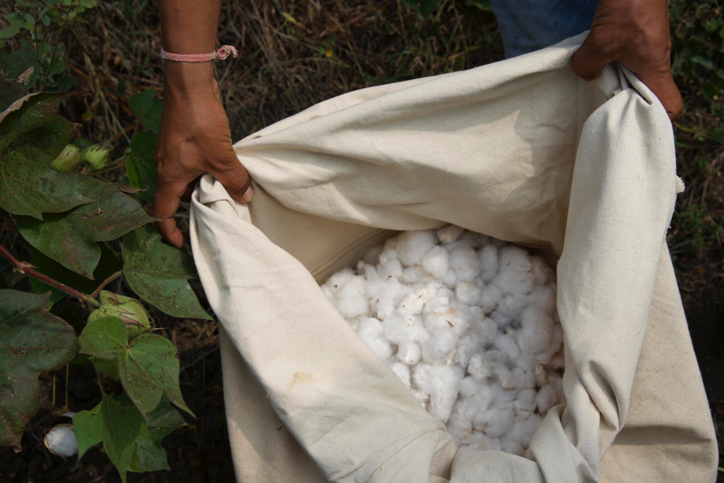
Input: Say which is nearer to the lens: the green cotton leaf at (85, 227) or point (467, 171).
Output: green cotton leaf at (85, 227)
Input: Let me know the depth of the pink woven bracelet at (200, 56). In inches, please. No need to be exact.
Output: 25
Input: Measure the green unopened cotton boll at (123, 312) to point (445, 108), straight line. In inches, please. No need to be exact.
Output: 15
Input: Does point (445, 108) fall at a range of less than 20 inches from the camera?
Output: No
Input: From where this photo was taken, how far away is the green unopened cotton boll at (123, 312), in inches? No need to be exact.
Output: 25
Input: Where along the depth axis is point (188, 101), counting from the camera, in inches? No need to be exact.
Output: 26
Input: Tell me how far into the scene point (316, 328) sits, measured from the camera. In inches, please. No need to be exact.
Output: 27
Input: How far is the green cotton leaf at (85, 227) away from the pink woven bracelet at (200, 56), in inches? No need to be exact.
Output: 8
